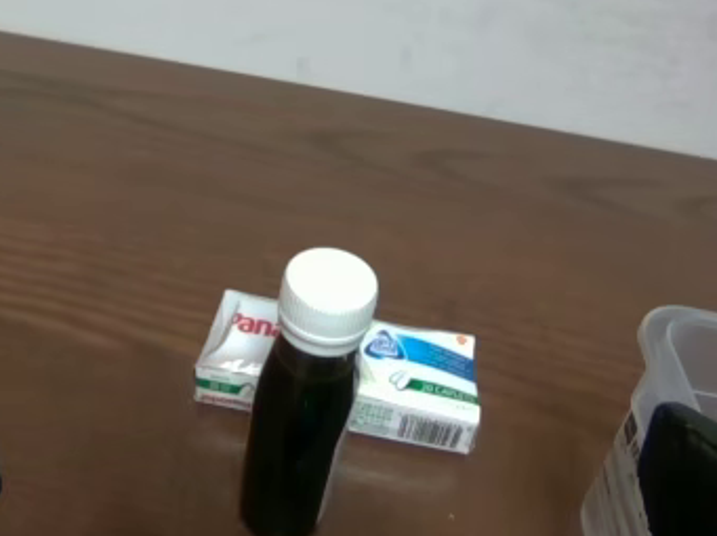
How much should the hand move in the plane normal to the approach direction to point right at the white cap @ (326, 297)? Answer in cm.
To line the gripper up with the white cap @ (326, 297) in its own frame, it should move 0.9 centimeters to the right and 4.4 centimeters down.
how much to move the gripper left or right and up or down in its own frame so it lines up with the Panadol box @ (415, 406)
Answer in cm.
Move 4.8 centimeters to the right and 12.7 centimeters down.
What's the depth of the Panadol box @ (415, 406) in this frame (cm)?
28.0 centimeters, roughly.
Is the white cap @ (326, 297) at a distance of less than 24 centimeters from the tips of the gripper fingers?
Yes
